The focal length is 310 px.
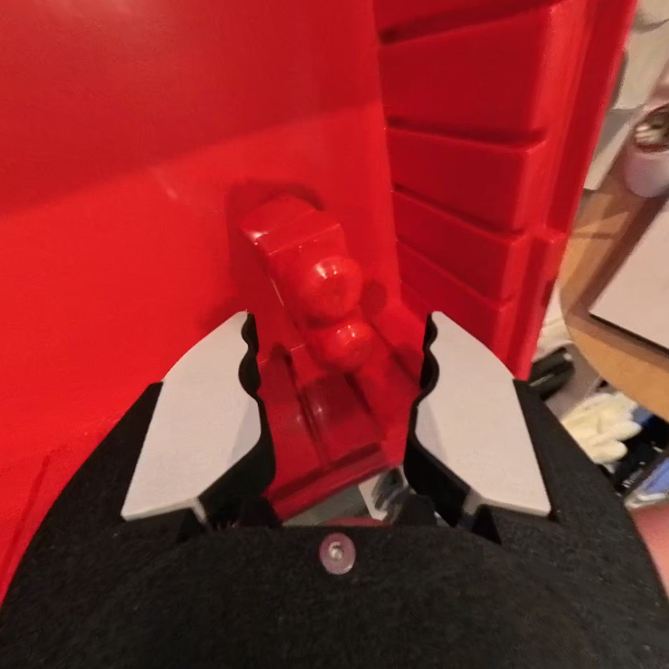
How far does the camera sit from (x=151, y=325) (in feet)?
0.593

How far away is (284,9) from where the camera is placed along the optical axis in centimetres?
12.3

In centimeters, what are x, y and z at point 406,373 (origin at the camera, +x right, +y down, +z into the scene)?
(4.4, 2.3, 18.7)

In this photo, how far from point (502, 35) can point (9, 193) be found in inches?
7.30

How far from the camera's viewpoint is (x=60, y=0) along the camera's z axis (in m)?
0.106

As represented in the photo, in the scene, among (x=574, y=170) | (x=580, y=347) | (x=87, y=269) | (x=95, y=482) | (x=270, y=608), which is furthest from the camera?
(x=87, y=269)

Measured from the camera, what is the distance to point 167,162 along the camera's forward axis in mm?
139

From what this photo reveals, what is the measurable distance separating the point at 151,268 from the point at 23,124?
0.216 ft

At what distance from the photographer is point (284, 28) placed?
0.413ft

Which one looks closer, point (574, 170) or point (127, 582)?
point (127, 582)

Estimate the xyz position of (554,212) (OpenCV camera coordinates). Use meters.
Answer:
(0.079, -0.043, 0.108)

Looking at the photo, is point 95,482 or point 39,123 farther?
point 39,123

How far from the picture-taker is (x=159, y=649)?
4.2 cm

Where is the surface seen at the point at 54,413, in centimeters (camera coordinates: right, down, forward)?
(-16.5, 4.7, 19.2)

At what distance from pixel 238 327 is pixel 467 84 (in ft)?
0.382

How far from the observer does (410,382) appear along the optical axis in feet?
0.597

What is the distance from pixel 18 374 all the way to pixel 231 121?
170 millimetres

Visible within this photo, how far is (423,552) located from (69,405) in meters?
0.222

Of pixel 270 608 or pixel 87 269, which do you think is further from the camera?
pixel 87 269

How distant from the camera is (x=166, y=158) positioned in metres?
0.138

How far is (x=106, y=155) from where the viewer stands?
132 millimetres

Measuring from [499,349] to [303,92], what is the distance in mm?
151

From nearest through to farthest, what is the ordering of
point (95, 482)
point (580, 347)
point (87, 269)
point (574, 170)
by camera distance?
point (95, 482), point (574, 170), point (580, 347), point (87, 269)
